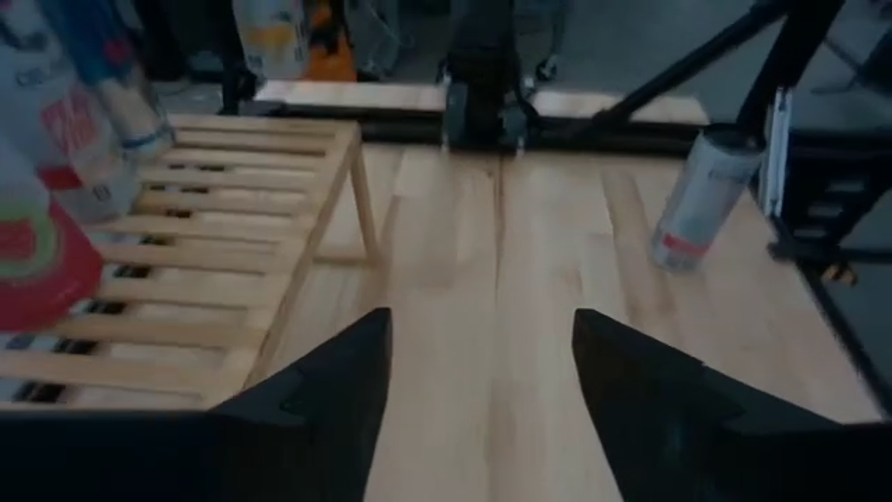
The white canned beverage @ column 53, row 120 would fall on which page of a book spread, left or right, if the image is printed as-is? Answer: left
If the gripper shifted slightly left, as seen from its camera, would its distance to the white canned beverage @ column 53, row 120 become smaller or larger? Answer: smaller
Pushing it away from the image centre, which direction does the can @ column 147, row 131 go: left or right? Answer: left
